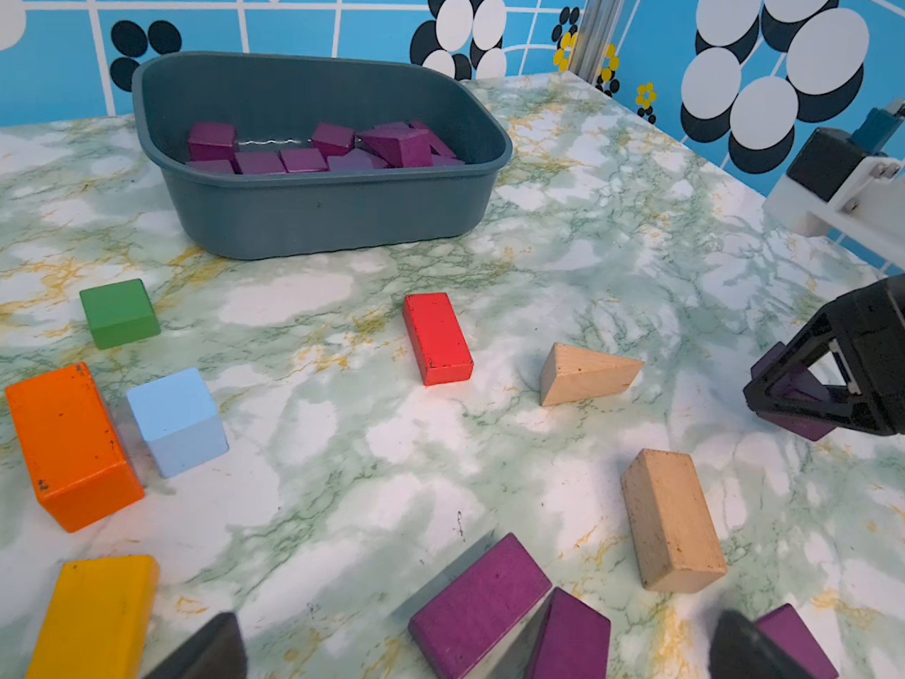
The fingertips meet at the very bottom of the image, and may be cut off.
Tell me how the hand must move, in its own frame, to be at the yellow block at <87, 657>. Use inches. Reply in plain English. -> Shift 5.2 inches left, 2.8 inches down and 1.7 inches forward.
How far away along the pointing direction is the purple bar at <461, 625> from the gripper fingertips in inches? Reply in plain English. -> 2.7 inches more.
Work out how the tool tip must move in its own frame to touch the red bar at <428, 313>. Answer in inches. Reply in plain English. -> Using the gripper's own axes, the move from the fingertips to the red bar at <428, 313> is 1.0 inches left, 0.9 inches down and 8.9 inches forward.
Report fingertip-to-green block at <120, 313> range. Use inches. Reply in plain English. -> 10.1 inches.
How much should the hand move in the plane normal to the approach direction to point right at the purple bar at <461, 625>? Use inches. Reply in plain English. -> To center the purple bar at <461, 625> on the tool axis, the gripper moves 0.1 inches left and 3.6 inches down.
